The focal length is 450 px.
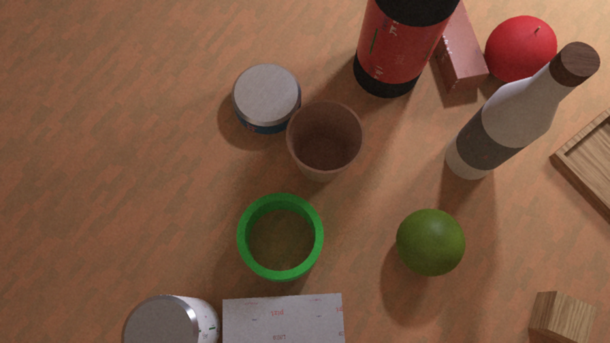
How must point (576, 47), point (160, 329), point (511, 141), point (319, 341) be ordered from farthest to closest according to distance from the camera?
point (319, 341) > point (511, 141) > point (160, 329) > point (576, 47)

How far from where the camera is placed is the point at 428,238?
1.516 ft

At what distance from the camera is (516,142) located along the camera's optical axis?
1.422ft

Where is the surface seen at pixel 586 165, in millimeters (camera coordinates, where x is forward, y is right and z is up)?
(562, 349, 7)

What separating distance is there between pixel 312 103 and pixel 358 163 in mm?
108

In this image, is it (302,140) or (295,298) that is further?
(302,140)

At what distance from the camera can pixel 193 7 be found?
621mm

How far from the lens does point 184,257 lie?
0.523 m

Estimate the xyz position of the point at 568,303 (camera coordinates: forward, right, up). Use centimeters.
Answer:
(47.5, 27.7, -13.8)

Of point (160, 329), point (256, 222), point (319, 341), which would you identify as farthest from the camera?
point (256, 222)

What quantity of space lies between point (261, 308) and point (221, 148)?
200 mm

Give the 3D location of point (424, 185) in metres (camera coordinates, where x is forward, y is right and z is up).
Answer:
(0.553, 0.146, -0.017)

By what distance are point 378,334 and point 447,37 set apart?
36.9 centimetres

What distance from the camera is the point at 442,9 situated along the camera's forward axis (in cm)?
41.8

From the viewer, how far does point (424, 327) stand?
0.506m

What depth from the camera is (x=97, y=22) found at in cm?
61.1

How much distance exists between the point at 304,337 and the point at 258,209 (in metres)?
0.144

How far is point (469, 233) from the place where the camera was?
0.537 meters

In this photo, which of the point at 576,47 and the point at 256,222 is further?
the point at 256,222

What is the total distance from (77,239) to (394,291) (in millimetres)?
370

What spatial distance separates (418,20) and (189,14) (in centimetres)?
33.3

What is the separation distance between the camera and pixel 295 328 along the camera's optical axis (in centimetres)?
47.5

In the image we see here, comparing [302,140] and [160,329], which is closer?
[160,329]
